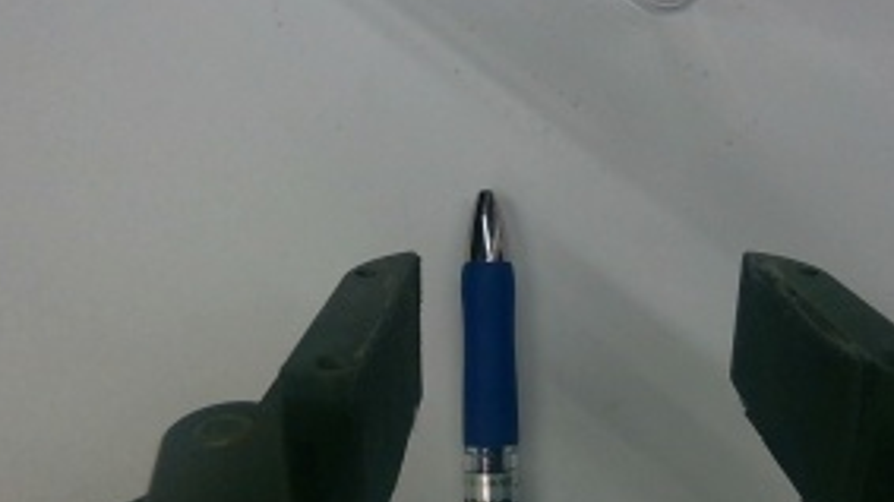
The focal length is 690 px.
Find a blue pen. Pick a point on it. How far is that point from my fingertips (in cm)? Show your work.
Where the fingertips would meet: pixel (571, 304), depth ≈ 11.2 cm
Blue pen: pixel (488, 361), depth ≈ 14.4 cm
Ahead = object depth - fingertip depth = 14.4 - 11.2 = 3.2 cm
Right of the fingertips ≈ -1.5 cm
Down from the fingertips ≈ 1.4 cm
Distance = √(ahead² + right² + down²) = √(3.2² + (-1.5)² + 1.4²) = 3.8 cm
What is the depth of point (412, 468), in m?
0.15
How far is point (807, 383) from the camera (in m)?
0.08
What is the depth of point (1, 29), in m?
0.17
